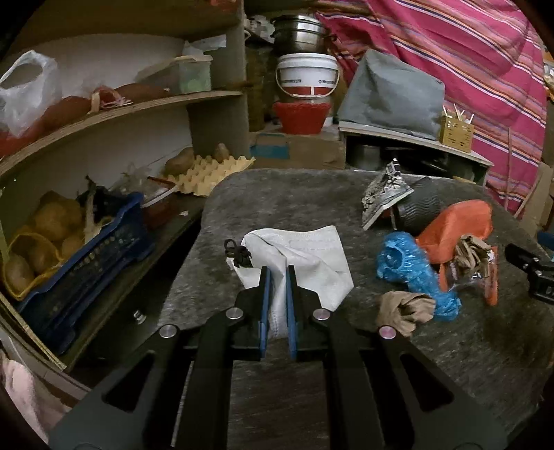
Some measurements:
### Is it the case that the spot at pixel [400, 125] lies farther from the camera than the spot at pixel [106, 193]? (Y/N)
Y

### Is it the case that the spot at pixel [294, 378] lies farther from the camera than the spot at pixel [261, 304]? (Y/N)
Y

### Is it the case that the spot at pixel [448, 194] lies farther from the camera than the spot at pixel [405, 275]? (Y/N)
Y

### Give the depth of the spot at pixel [189, 142] relative to the camera.
Around 80.6 centimetres

### What is the Euclidean distance between the spot at pixel [189, 142] and the spot at pixel [106, 193]?
Around 49.4 centimetres

